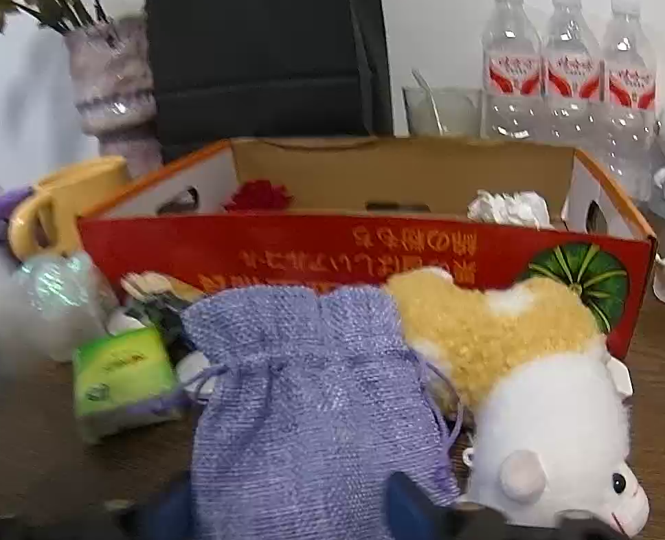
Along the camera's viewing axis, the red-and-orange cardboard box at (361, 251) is 25.2 cm out.
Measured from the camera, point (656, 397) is 21.2 cm away.
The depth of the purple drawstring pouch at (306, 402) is 14.0 cm.
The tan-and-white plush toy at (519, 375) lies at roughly 16.2 cm from the camera.
